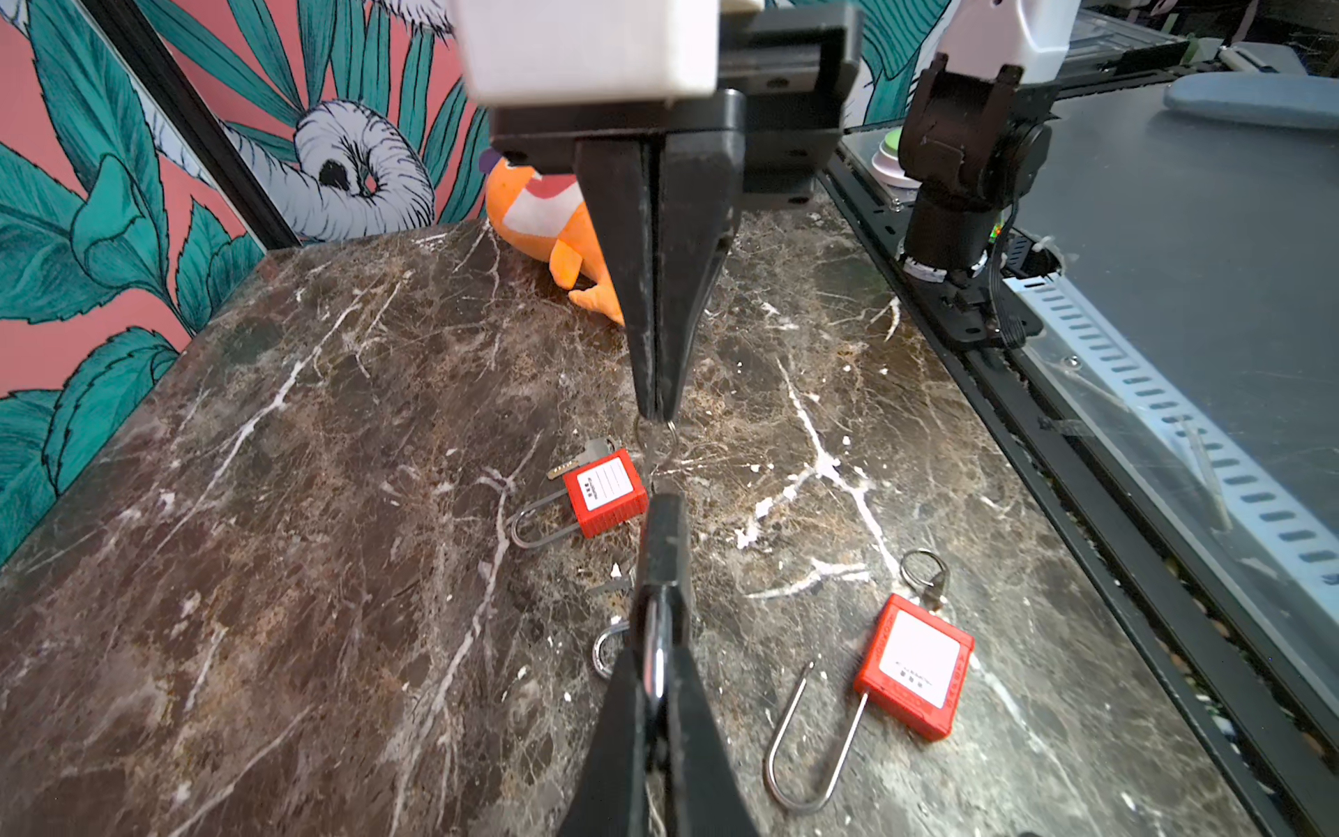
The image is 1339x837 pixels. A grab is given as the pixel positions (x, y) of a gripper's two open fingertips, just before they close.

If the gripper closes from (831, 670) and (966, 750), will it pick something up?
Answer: Yes

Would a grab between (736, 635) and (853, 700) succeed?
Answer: No

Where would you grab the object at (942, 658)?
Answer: [[845, 634], [976, 718]]

